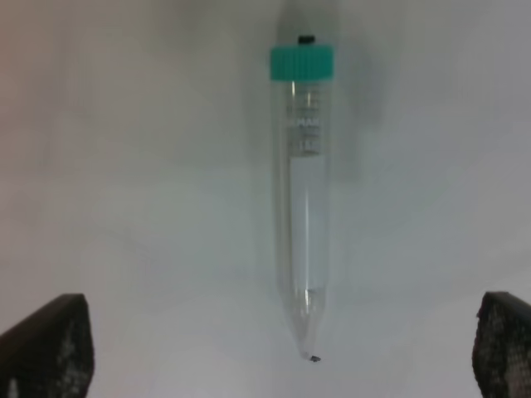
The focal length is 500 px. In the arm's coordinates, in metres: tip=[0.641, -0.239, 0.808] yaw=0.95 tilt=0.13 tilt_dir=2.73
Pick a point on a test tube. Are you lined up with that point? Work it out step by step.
Test tube: pixel (303, 207)
Where the gripper would land: (280, 224)
Offset right in the picture ≈ 0.008 m
Offset up in the picture ≈ 0.007 m
Picture right, in the arm's axes = (cos(yaw), sin(yaw)) = (cos(0.95), sin(0.95)) = (0.582, 0.813)
Picture up, in the arm's axes = (-sin(yaw), cos(yaw)) = (-0.813, 0.582)
Move = offset right * picture right + offset up * picture up = 0.008 * (0.582, 0.813) + 0.007 * (-0.813, 0.582) = (-0.001, 0.011) m
Target = tip + move = (0.641, -0.239) + (-0.001, 0.011) = (0.640, -0.228) m
Length of the move = sqrt((-0.001)^2 + 0.011^2) = 0.011 m
Lined up (within 0.02 m)? 0.011 < 0.02, so yes
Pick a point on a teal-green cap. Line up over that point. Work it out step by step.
Teal-green cap: pixel (301, 63)
Where the gripper would land: (280, 224)
Offset right in the picture ≈ 0.007 m
Offset up in the picture ≈ 0.061 m
Picture right, in the arm's axes = (cos(yaw), sin(yaw)) = (cos(0.95), sin(0.95)) = (0.582, 0.813)
Picture up, in the arm's axes = (-sin(yaw), cos(yaw)) = (-0.813, 0.582)
Move = offset right * picture right + offset up * picture up = 0.007 * (0.582, 0.813) + 0.061 * (-0.813, 0.582) = (-0.046, 0.041) m
Target = tip + move = (0.641, -0.239) + (-0.046, 0.041) = (0.595, -0.198) m
Length of the move = sqrt((-0.046)^2 + 0.041^2) = 0.062 m
Lined up already (within 0.02 m)? 0.062 >= 0.02, so no
